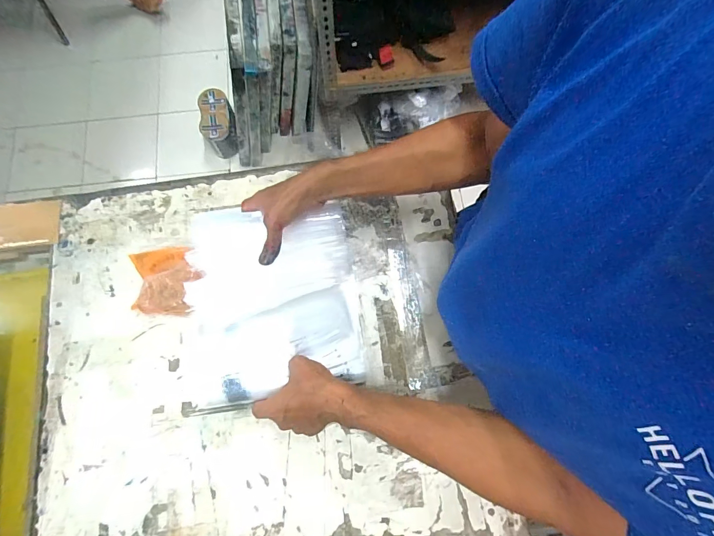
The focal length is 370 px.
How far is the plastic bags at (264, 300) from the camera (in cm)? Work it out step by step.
Opposite edges: (238, 207), (238, 407)
Actual span ≈ 28.2 cm
Span in the image = 407 - 207 = 200 px
Depth = focal length * actual span / span in the image = 370 * 28.2 / 200 = 52.2 cm
